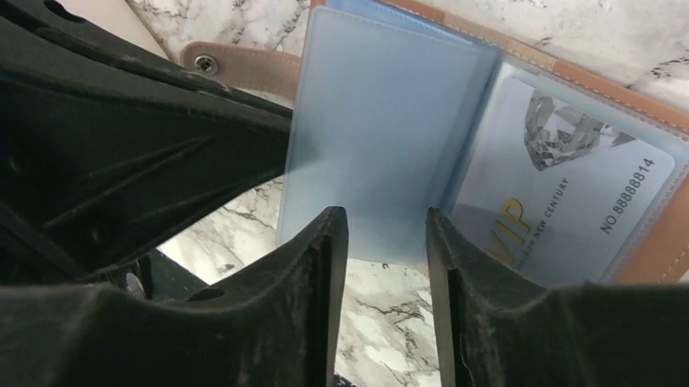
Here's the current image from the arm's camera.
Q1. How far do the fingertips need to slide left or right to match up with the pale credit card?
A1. Right: 55 millimeters.

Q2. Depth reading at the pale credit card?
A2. 124 millimeters.

